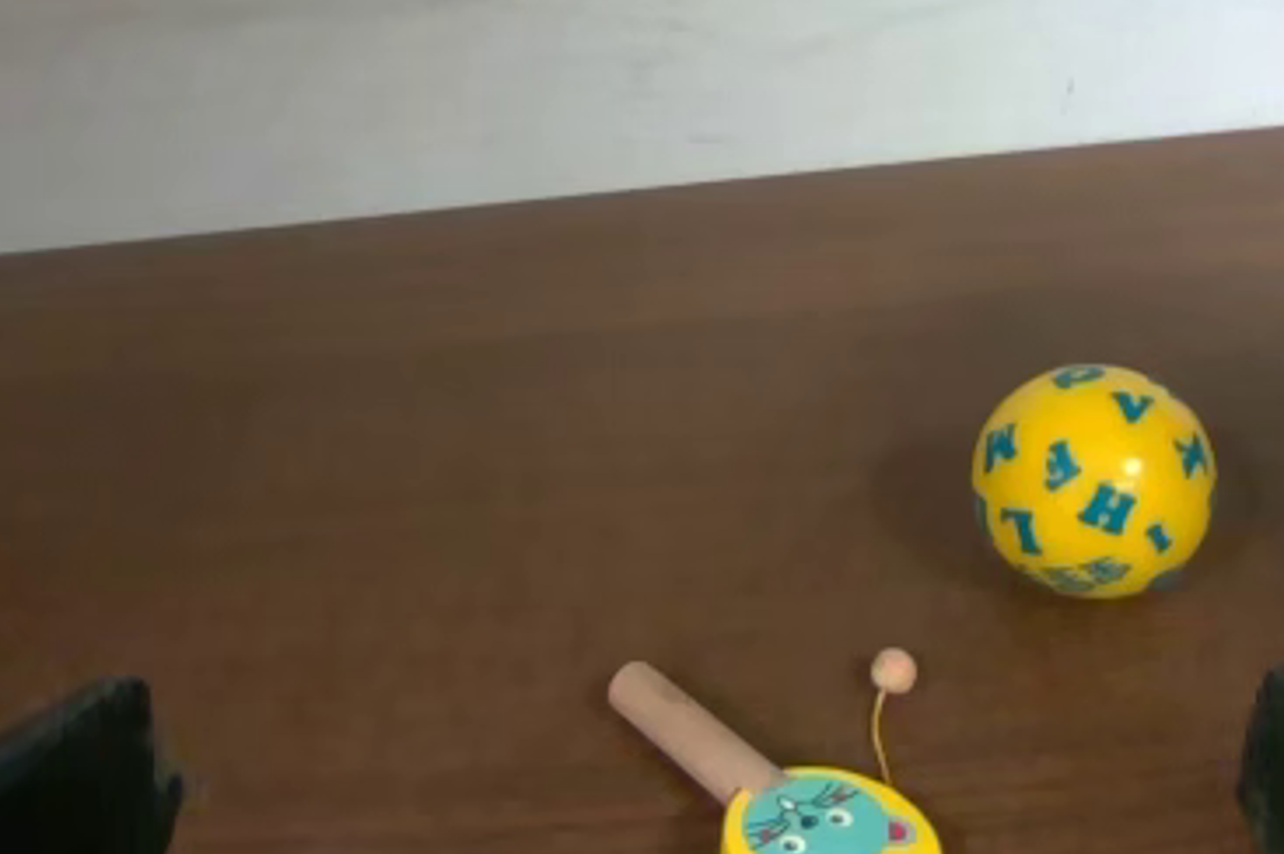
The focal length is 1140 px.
From where this photo was taken, how far away is the yellow ball located at [1089, 470]? Report lengths in inches. Roughly is fine. 12
